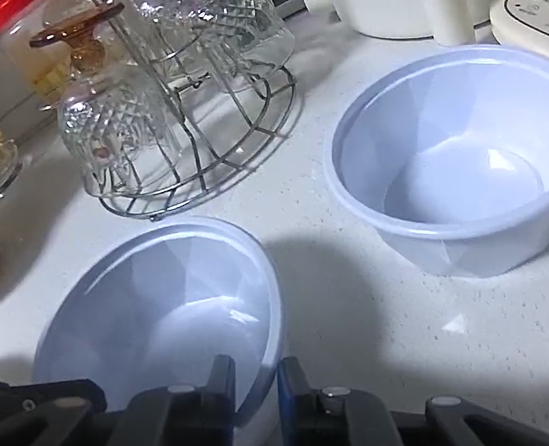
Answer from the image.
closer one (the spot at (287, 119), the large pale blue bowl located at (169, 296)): the large pale blue bowl located at (169, 296)
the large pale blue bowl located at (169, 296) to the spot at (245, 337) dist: 0.040 metres
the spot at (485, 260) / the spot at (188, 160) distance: 0.203 metres
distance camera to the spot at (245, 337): 0.195 metres
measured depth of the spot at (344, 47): 0.375 metres
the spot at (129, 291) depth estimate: 0.209 metres
